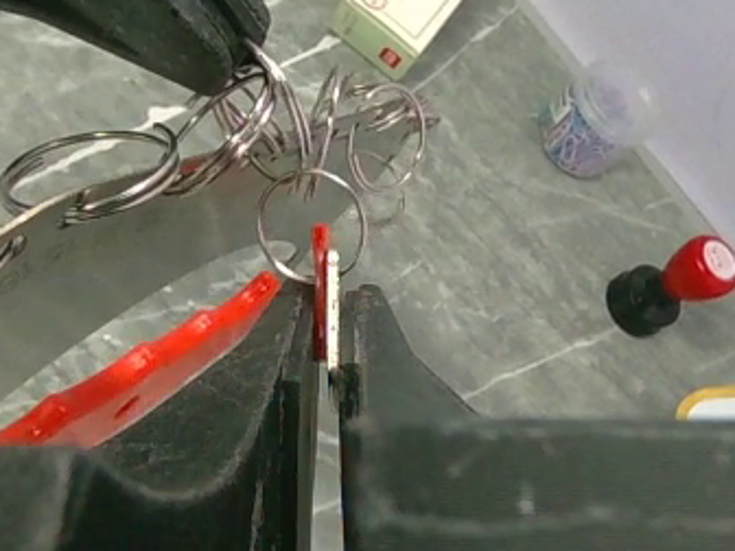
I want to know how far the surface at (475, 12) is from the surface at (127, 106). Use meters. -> 0.260 m.
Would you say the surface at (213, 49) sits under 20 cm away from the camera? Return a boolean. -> True
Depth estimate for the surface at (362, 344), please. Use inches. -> 4.3 in.
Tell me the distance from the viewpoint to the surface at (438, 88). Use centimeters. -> 53.9 cm.
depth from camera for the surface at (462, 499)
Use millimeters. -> 33 mm.
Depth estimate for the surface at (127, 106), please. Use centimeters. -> 44.1 cm.
